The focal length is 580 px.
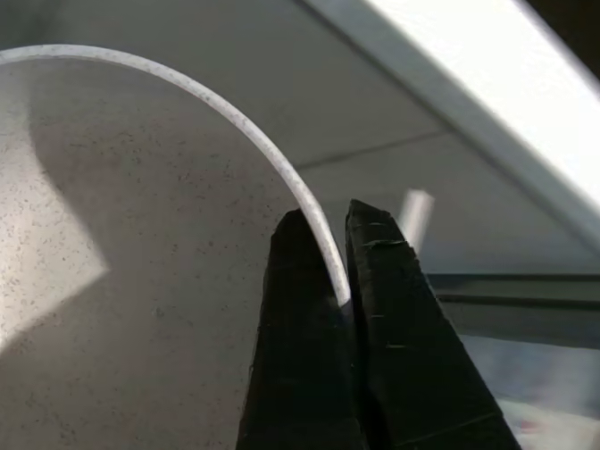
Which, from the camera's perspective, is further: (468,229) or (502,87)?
(468,229)

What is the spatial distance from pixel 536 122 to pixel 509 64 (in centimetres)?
5.5

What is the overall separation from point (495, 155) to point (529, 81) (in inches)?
2.64

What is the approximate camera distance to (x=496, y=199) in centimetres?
59.6

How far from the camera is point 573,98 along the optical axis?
0.53 m

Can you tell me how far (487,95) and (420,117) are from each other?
6.2cm

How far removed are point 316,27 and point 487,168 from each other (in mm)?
215

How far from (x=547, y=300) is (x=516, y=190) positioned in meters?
0.28

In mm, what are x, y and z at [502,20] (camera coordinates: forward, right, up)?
(490, 167, 169)

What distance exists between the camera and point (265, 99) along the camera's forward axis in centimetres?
55.8

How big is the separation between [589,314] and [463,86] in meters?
0.41

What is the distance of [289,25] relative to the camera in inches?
17.86

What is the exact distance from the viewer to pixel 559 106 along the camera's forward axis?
52.1cm

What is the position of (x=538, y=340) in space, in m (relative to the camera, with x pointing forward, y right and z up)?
(0.763, 0.316, -0.153)

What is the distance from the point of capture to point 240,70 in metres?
0.53

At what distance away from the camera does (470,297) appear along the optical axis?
889mm

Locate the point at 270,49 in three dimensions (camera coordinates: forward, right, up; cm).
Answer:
(48.8, -2.5, 14.5)

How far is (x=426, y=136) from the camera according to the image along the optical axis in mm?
534

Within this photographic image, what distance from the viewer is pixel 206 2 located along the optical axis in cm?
45.8

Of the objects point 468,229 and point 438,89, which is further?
point 468,229
